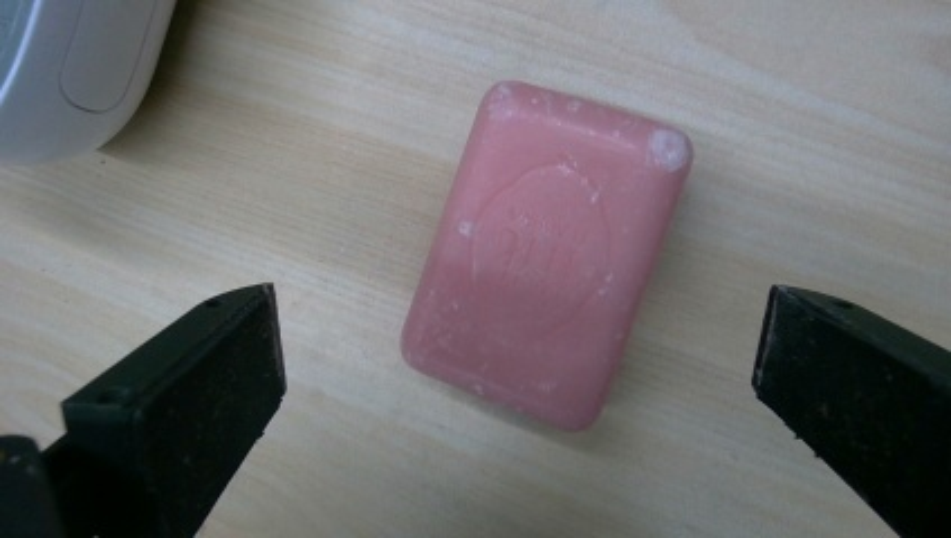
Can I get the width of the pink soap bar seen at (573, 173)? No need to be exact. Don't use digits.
two inches

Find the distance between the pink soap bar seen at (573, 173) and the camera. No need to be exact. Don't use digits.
four inches

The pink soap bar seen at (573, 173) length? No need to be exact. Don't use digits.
three inches

